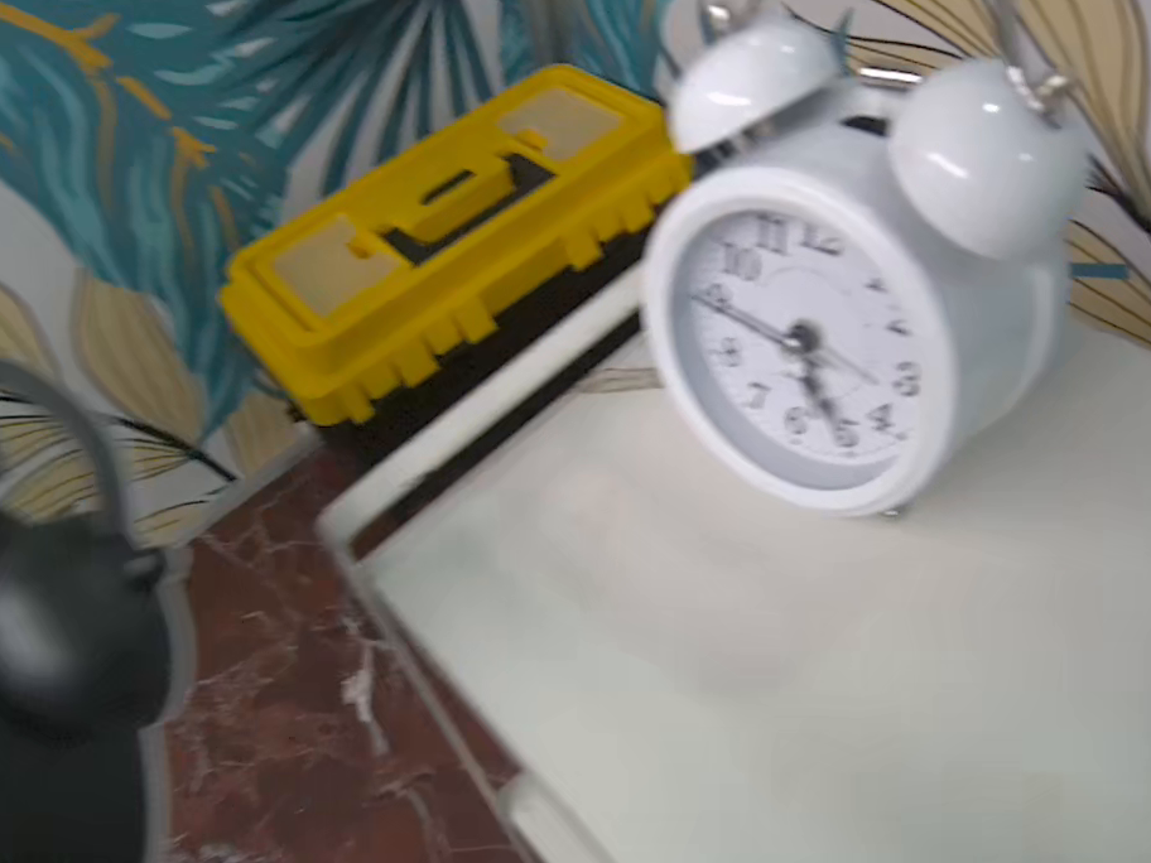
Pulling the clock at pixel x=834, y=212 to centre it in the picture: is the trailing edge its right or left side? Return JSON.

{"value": "right"}

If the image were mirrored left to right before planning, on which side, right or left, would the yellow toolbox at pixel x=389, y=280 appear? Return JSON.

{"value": "right"}

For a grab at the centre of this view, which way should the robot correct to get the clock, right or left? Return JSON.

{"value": "right"}

